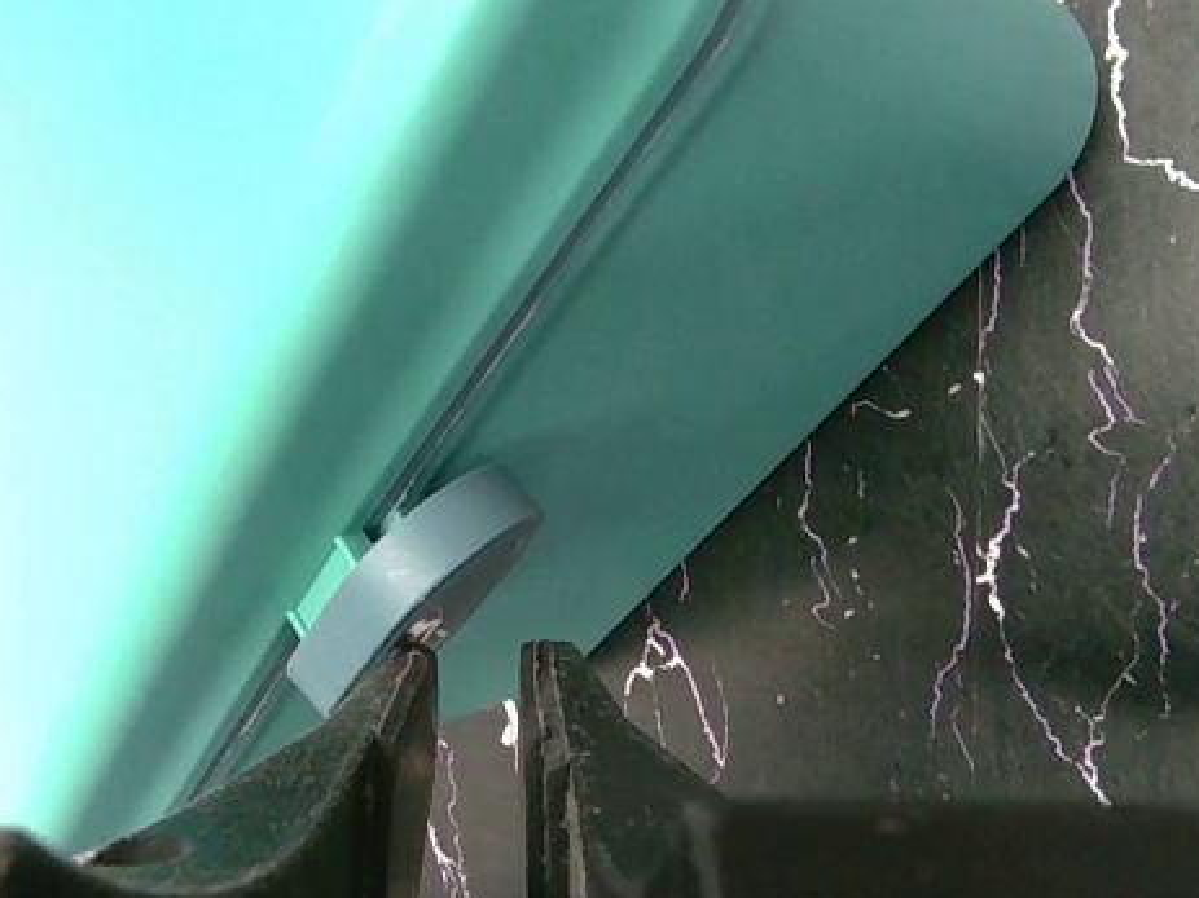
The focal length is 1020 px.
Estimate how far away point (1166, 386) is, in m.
0.183
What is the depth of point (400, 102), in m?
0.094
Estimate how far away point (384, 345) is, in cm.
11.4
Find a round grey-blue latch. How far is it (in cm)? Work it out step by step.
Pixel: (444, 555)
Opposite edges: (305, 696), (516, 485)
Span in the image = sqrt((516 - 305)^2 + (696 - 485)^2) = 298 px
Real span: about 4.2 cm
Distance from the camera = focal length * real span / span in the image = 1020 * 4.2 / 298 = 14.4 cm
